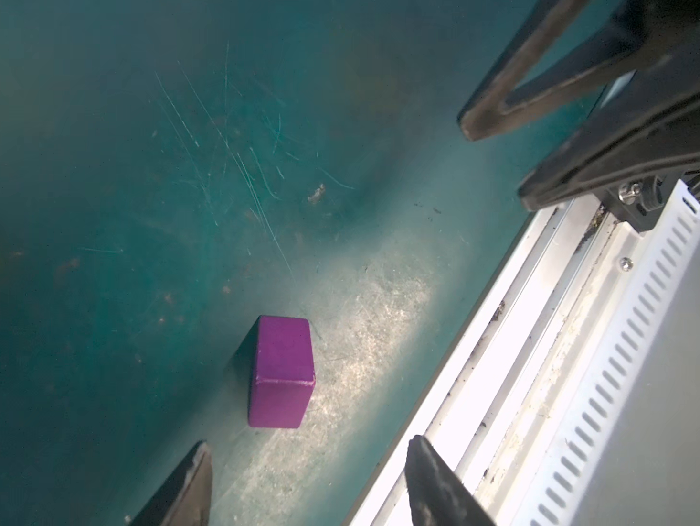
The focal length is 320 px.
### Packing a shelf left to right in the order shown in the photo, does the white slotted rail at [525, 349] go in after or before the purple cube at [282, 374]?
After

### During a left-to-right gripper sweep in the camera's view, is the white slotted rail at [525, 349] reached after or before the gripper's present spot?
After

